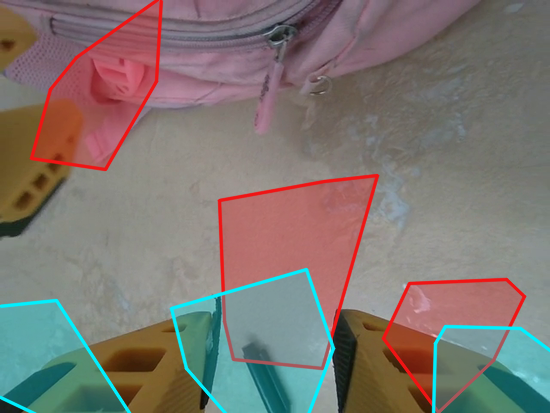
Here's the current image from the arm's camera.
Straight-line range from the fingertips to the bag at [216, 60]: 0.120 m.
